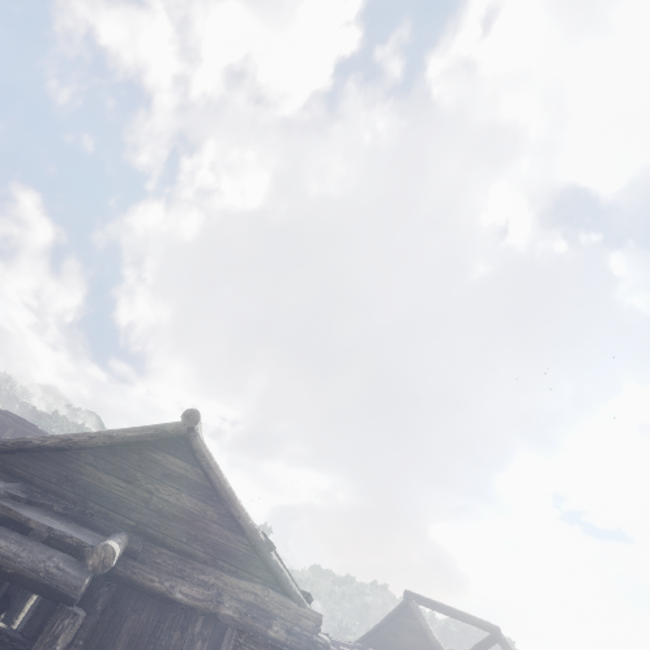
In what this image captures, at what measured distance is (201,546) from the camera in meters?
8.51

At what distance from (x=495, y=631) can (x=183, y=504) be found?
745 inches

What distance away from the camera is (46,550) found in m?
5.87

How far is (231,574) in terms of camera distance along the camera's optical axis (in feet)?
27.6

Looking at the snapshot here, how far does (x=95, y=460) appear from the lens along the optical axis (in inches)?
338

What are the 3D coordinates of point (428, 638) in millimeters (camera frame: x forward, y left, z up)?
(16829, -4257, -13220)

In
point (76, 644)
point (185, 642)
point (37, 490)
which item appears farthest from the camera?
point (37, 490)

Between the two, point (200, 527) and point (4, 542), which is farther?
point (200, 527)

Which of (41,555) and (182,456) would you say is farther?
(182,456)

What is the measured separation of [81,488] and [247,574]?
13.0 ft

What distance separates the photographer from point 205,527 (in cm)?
868

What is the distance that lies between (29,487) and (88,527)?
4.88 feet

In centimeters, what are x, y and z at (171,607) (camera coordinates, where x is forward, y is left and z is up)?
(769, 305, -564)

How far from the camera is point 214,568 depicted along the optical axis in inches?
330

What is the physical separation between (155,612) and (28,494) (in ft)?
11.4

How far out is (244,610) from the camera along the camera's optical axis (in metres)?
8.01

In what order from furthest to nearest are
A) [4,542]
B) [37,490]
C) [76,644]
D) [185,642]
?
[37,490], [185,642], [76,644], [4,542]

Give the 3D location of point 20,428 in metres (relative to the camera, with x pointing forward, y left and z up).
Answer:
(29.51, 23.07, -8.04)

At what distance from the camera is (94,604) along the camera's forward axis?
702cm

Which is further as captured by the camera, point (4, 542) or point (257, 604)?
point (257, 604)

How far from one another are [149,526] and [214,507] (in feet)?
4.58

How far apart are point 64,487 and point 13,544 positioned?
2.63 metres

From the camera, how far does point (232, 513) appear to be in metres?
8.91
